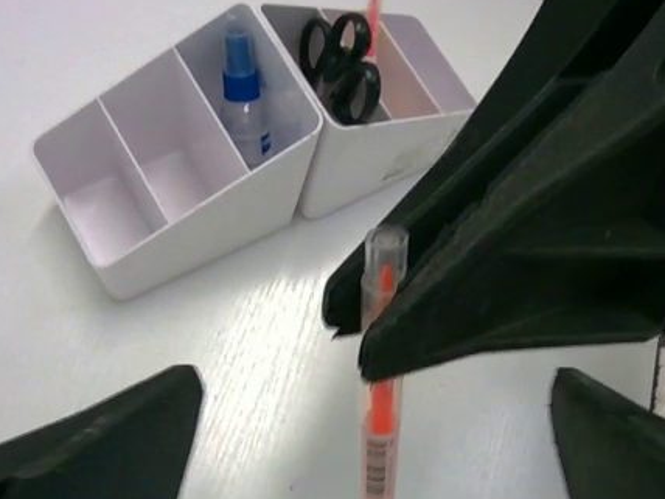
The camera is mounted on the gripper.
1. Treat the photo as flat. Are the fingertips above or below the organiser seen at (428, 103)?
In the photo, the fingertips are below the organiser seen at (428, 103).
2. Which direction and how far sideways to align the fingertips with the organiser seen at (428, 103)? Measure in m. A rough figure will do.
For the fingers to line up with the organiser seen at (428, 103), the hand should shift 0.03 m right.
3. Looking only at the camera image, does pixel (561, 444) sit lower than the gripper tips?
Yes.
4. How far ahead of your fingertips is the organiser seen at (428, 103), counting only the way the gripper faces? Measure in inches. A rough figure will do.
Along the tool axis, the organiser seen at (428, 103) sits beyond the tool tip by 12 in.
